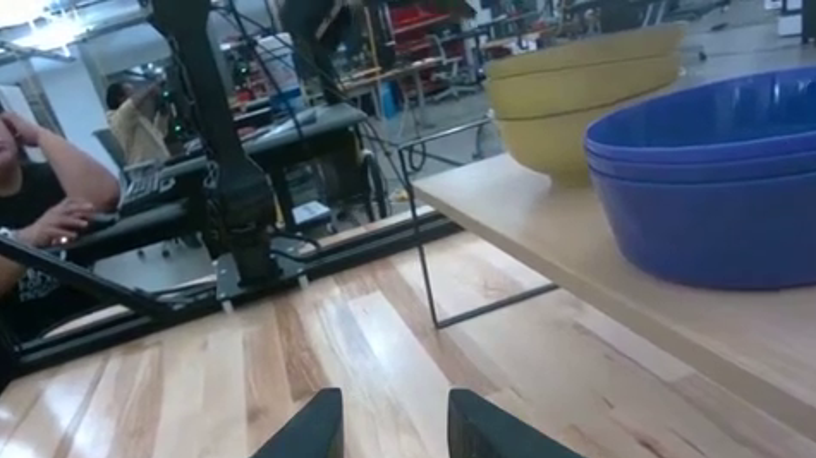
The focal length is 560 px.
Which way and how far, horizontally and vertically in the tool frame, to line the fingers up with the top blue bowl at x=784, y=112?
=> Right: 18.6 centimeters, up: 5.3 centimeters.
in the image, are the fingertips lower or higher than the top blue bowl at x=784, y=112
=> Lower.
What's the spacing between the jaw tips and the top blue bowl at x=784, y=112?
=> Around 25.4 centimeters.
